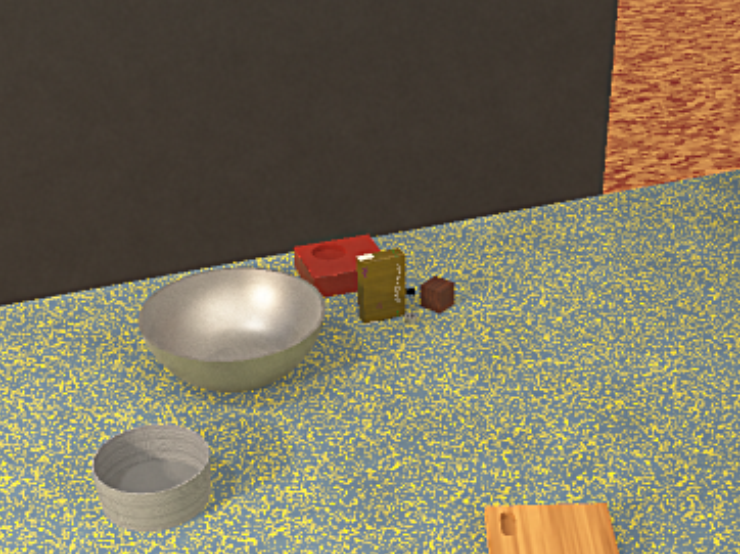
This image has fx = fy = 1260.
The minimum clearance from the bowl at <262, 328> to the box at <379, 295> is 47 mm.
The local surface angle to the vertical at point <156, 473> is 90°.
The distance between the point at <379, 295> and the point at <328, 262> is 80 mm.
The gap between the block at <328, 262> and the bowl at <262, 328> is 57 mm.
